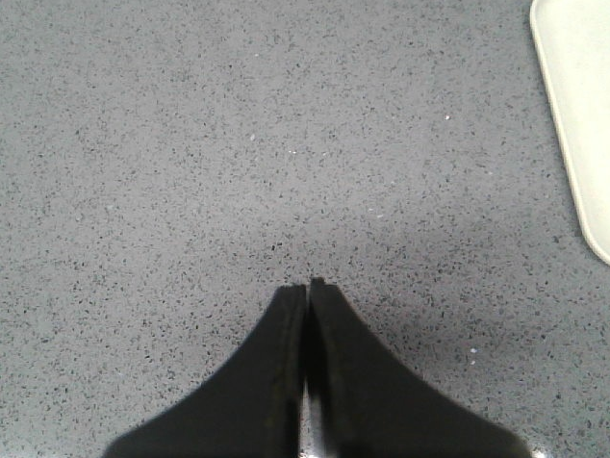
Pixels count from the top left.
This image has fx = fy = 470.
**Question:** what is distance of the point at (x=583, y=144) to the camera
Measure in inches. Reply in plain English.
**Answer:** The point at (x=583, y=144) lies at roughly 12.3 inches from the camera.

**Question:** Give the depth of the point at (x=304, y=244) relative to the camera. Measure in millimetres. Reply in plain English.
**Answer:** Along the camera's viewing axis, the point at (x=304, y=244) is 327 millimetres out.

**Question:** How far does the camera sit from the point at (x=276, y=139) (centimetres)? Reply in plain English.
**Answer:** The camera is separated from the point at (x=276, y=139) by 35.5 centimetres.

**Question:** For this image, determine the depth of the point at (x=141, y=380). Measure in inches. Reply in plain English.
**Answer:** The point at (x=141, y=380) sits 12.6 inches from the camera.

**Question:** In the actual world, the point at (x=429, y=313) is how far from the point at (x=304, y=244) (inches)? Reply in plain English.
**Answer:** The direct distance between the point at (x=429, y=313) and the point at (x=304, y=244) works out to 3.7 inches.

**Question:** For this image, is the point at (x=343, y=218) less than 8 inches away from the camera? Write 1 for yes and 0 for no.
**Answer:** 0

